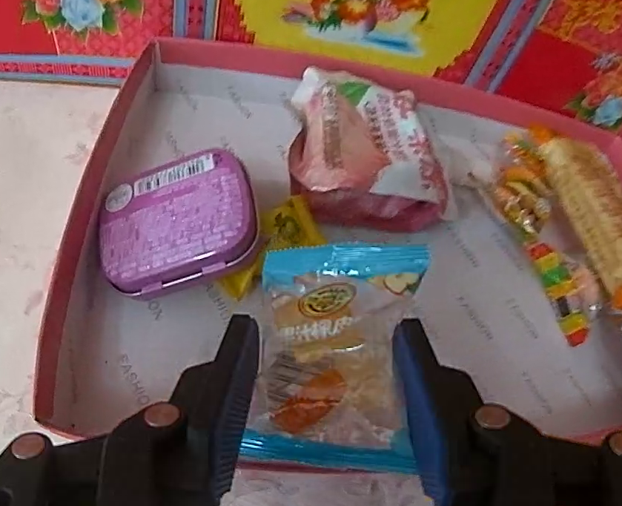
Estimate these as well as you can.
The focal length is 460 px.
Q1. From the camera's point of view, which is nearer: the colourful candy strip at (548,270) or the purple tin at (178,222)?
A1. The purple tin

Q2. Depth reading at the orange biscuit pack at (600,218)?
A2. Around 17.0cm

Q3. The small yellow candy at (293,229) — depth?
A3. Around 16.3cm

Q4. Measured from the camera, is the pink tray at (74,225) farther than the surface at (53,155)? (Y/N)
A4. N

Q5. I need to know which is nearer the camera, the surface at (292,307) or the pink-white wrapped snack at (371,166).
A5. The surface at (292,307)

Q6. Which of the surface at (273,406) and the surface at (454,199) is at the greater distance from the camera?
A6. The surface at (454,199)

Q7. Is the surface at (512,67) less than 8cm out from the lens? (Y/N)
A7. N

